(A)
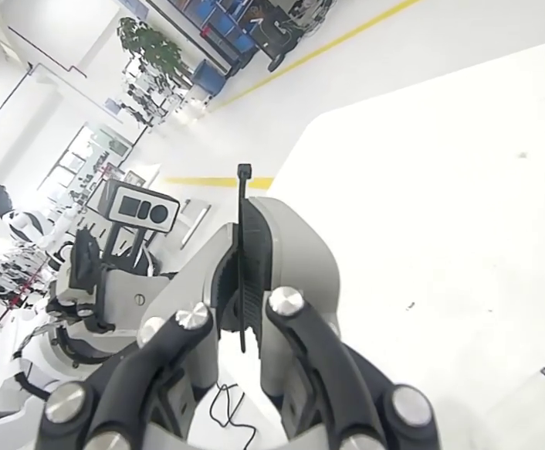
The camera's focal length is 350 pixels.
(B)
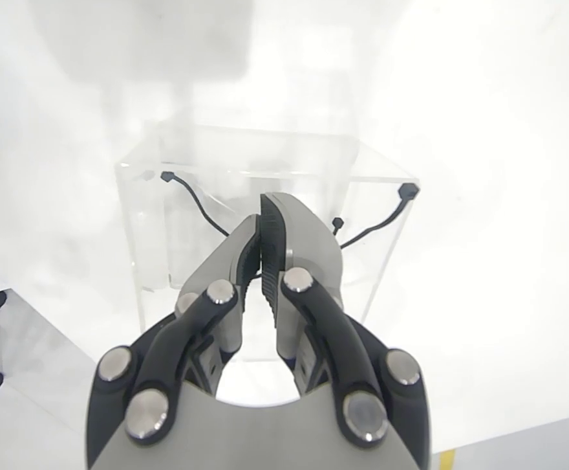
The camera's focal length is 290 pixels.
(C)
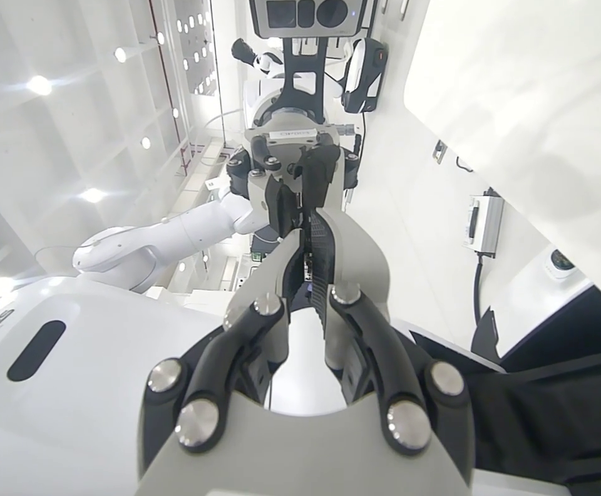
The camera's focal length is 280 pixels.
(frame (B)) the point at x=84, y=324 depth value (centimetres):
17.6
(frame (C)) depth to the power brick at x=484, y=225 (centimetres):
115.8
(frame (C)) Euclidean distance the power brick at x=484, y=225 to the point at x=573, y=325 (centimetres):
70.6
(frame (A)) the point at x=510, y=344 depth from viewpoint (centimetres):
32.0
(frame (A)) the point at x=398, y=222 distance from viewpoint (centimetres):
48.5
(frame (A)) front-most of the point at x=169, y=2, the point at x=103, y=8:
point at x=169, y=2
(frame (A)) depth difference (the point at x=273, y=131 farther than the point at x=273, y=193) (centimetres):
210.2
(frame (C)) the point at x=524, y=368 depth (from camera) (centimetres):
64.2
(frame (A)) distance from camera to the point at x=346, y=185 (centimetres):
61.5
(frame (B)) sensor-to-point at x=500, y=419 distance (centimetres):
32.9
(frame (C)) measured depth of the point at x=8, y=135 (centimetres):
383.5
